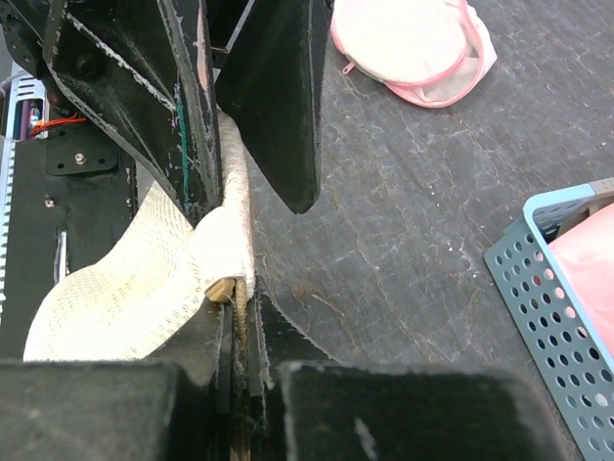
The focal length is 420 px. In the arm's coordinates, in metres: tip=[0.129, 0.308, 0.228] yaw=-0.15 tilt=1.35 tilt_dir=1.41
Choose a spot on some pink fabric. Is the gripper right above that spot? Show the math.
Pink fabric: pixel (609, 250)
Where the gripper would land: (241, 283)
Gap right in the image ≈ 0.282 m
Gap up in the image ≈ 0.080 m
Image right, in the arm's axes = (cos(yaw), sin(yaw)) = (cos(-0.15), sin(-0.15)) = (0.989, -0.149)
Image up, in the arm's axes = (-sin(yaw), cos(yaw)) = (0.149, 0.989)
Move = gap right · image right + gap up · image up = 0.282 · (0.989, -0.149) + 0.080 · (0.149, 0.989) = (0.291, 0.037) m
Goal = tip + move = (0.129, 0.308) + (0.291, 0.037) = (0.420, 0.345) m
Length of the move = √(0.291² + 0.037²) = 0.293 m
Lined up (within 0.02 m)? 0.293 ≥ 0.02, so no
